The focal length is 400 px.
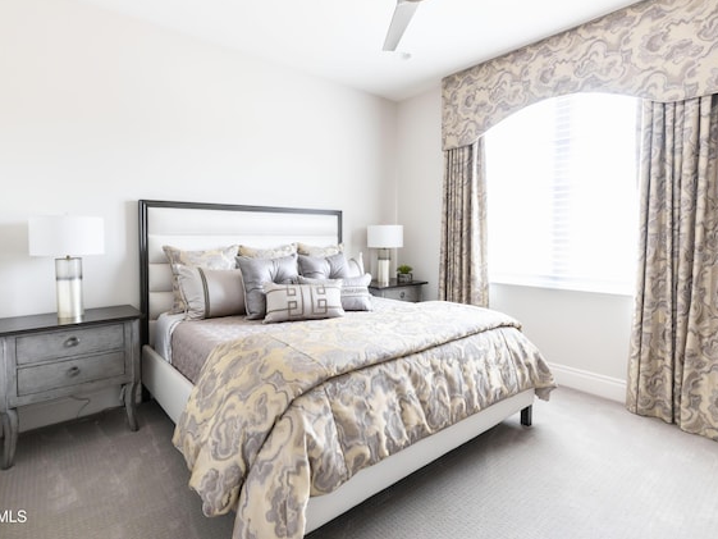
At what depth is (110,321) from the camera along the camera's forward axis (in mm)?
2339

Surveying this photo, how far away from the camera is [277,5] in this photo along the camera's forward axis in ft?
8.80

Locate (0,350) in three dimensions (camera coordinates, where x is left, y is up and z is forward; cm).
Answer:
(188, -42, 200)

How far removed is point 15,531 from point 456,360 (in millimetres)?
2071

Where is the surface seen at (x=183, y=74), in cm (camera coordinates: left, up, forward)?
(138, 152, 304)

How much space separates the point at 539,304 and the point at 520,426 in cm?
129

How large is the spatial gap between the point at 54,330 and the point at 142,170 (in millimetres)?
1295

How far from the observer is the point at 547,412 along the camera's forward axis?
2.87 meters

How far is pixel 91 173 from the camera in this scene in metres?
2.65

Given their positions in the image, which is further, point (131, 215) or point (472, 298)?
point (472, 298)

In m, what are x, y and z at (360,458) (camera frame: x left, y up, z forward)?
(0.00, -0.72, 1.51)

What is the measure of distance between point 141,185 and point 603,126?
3531 mm

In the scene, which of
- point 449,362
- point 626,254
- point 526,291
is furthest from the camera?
point 526,291

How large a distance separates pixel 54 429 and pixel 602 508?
3.16 metres

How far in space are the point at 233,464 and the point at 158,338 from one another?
64.8 inches

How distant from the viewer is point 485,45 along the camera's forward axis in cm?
334

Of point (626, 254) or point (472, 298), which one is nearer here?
point (626, 254)

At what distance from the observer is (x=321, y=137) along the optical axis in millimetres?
3984

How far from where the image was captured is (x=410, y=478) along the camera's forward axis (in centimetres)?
205

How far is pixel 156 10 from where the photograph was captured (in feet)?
8.91

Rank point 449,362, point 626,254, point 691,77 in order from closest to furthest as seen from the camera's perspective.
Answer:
1. point 449,362
2. point 691,77
3. point 626,254

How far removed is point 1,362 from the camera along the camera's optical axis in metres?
2.00

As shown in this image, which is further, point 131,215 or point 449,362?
point 131,215
